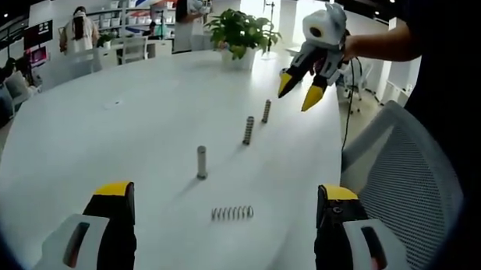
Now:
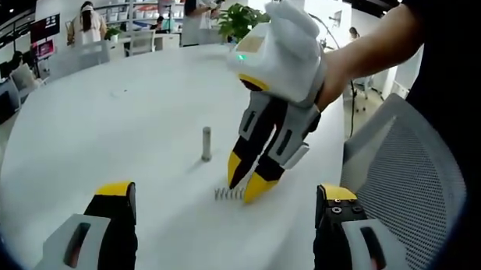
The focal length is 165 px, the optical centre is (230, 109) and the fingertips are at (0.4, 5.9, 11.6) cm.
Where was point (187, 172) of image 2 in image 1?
[184, 190]
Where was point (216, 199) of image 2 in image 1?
[213, 219]
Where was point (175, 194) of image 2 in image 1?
[172, 213]
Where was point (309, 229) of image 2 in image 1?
[309, 232]
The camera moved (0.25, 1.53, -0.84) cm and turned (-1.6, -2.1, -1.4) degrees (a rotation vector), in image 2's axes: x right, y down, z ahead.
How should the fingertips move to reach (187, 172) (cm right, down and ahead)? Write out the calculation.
Same point in image 1: (184, 190)
Lens distortion: too large to triangulate
Estimated depth ≈ 22.1 cm
Right of the camera ≈ -6.2 cm
Down from the camera ≈ 9.0 cm
Offset = (right, down, depth) − fingertips = (-6.2, 9.0, 22.1) − (0.4, 5.9, 11.6) = (-6.6, 3.1, 10.5) cm
Between the fingers? no
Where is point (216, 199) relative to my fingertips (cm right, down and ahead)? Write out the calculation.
Same point in image 1: (213, 219)
Lens distortion: too large to triangulate
Estimated depth ≈ 18.7 cm
Right of the camera ≈ -1.8 cm
Down from the camera ≈ 11.4 cm
Offset = (right, down, depth) − fingertips = (-1.8, 11.4, 18.7) − (0.4, 5.9, 11.6) = (-2.2, 5.5, 7.1) cm
Between the fingers? no
